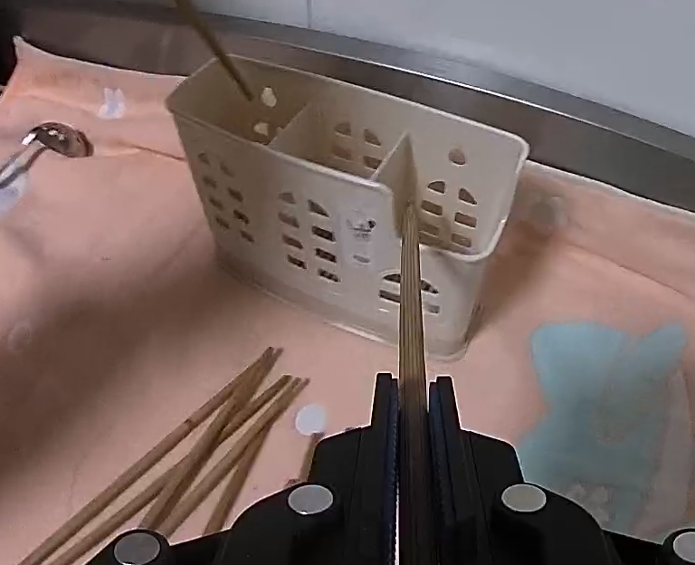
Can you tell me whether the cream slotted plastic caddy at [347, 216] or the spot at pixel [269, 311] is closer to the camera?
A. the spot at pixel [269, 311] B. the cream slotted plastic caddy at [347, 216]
B. the cream slotted plastic caddy at [347, 216]
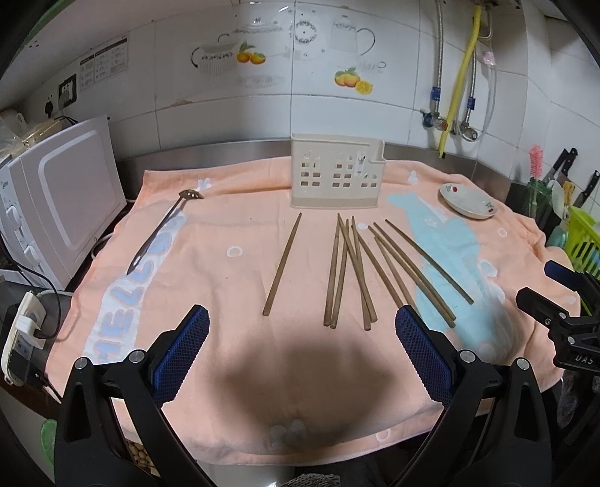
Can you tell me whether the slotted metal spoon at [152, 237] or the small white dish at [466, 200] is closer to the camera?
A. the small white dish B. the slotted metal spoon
B. the slotted metal spoon
